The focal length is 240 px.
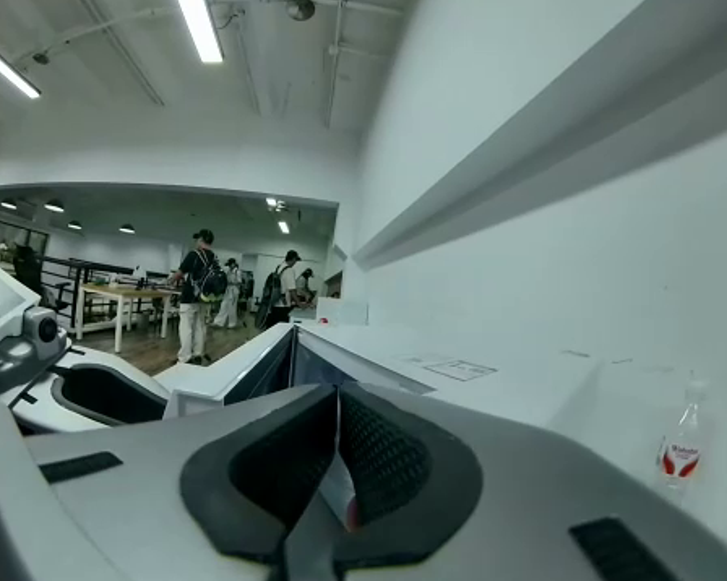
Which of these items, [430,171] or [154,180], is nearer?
[430,171]

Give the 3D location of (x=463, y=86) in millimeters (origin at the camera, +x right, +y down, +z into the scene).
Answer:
(322, -611, 579)

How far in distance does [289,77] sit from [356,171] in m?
1.26

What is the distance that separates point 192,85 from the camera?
1.86m

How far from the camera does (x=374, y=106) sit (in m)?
1.90

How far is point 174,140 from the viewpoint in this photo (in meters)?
2.16

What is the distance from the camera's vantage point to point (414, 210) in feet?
3.49

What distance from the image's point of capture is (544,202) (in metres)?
0.52

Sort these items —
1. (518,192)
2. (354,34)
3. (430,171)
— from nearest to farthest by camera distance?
(518,192) < (430,171) < (354,34)

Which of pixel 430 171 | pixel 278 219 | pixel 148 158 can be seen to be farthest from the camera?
pixel 278 219

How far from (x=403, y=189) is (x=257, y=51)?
6.646 ft

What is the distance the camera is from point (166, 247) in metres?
3.83

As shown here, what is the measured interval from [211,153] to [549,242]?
3202mm

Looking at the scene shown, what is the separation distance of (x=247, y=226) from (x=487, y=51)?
4.68m

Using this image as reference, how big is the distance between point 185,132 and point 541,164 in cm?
352.5

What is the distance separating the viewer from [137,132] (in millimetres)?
2025

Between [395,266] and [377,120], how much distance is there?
1239mm

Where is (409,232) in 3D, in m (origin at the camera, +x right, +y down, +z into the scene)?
(0.279, -0.339, 1.423)

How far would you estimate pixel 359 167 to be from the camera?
2.47 m

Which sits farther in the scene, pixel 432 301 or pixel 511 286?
pixel 432 301

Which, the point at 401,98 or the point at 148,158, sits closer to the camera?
the point at 401,98

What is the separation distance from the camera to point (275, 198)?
8.411 feet

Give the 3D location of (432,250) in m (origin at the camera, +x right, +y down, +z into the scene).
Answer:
(0.327, -0.183, 1.129)
